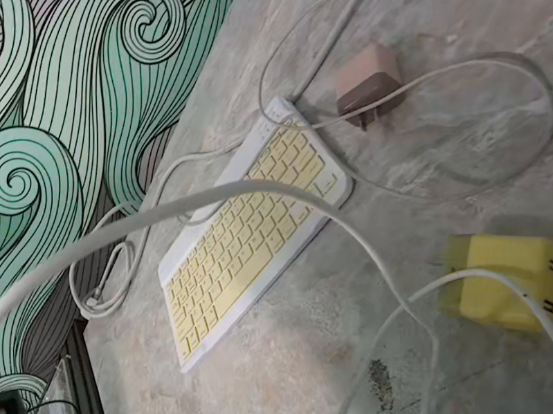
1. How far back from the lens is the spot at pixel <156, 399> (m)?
That's 0.494 m.
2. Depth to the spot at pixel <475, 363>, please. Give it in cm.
About 28.8 cm from the camera.
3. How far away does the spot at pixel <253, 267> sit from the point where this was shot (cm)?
Estimated at 43.9 cm.
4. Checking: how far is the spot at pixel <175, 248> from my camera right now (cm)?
About 55.2 cm.
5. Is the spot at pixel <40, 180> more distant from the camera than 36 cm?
Yep.
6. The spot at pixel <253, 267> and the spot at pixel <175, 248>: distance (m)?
That's roughly 0.149 m.
